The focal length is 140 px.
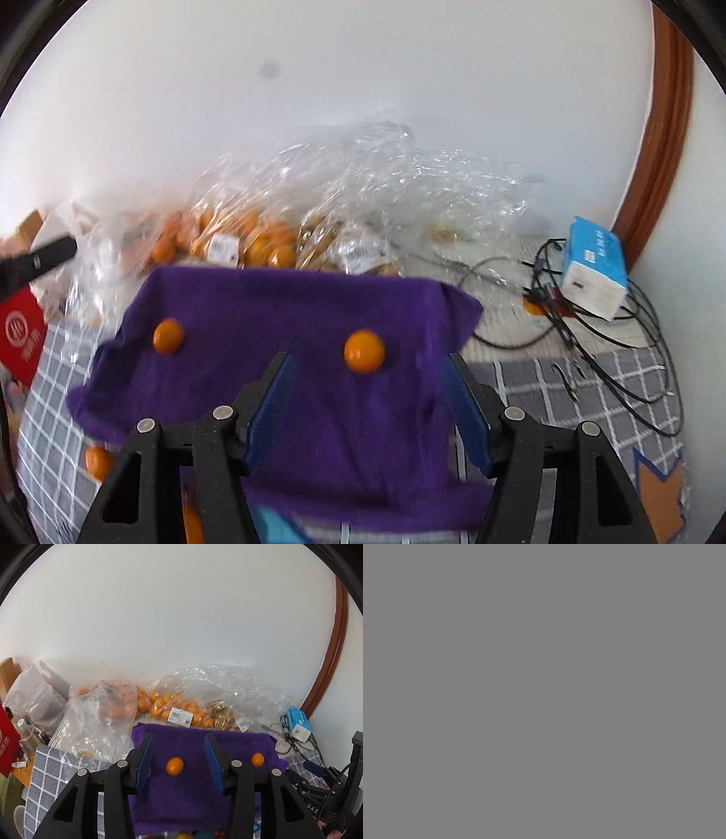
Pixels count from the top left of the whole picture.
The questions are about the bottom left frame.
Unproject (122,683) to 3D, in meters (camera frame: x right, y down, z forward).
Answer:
(-0.152, -0.050, 0.352)

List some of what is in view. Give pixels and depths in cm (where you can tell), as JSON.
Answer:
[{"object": "red packet", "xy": [7, 746]}, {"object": "blue-white box", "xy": [298, 723], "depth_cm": 36.5}, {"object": "purple cloth", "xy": [182, 793], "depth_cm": 21.2}]

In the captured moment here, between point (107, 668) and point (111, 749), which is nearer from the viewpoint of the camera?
point (111, 749)

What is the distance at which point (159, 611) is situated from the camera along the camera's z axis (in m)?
0.291

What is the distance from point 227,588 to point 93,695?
1.354 ft

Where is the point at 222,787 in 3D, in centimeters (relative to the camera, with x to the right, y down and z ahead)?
(2.4, 4.7, 6.4)

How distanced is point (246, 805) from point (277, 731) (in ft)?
1.490

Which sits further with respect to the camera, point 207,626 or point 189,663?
point 189,663

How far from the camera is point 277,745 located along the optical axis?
1.129 feet

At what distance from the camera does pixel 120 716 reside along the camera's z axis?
273 millimetres

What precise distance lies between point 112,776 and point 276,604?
0.504 meters

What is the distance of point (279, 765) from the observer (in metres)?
0.246

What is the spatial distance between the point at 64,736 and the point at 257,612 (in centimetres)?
56.2

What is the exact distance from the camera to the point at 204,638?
1.112ft

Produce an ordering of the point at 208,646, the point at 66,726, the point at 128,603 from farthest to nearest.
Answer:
the point at 208,646 → the point at 128,603 → the point at 66,726

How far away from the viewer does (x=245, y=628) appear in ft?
1.044

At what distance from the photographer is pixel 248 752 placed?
305 mm

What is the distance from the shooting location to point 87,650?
0.331 metres
